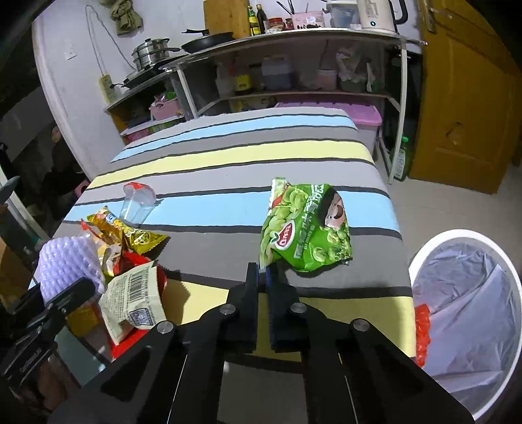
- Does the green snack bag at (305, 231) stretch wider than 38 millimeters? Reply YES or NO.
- YES
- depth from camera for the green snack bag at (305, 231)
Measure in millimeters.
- Roughly 122 millimeters.
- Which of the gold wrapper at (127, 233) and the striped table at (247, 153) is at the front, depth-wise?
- The gold wrapper is nearer the lens.
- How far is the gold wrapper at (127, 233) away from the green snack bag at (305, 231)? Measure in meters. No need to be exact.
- Approximately 0.16 meters.
